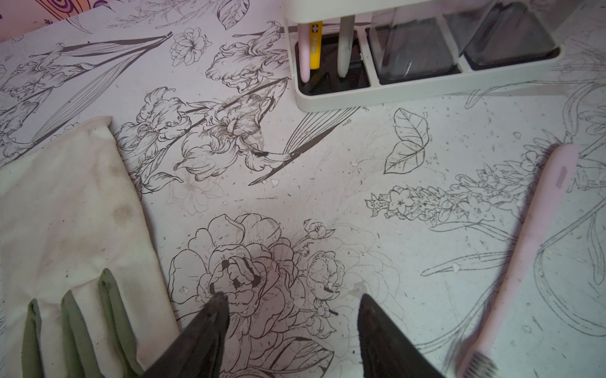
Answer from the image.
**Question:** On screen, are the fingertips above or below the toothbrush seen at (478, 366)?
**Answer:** above

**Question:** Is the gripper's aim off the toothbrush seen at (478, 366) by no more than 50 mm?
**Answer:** no

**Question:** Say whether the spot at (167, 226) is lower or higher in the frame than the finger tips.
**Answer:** higher

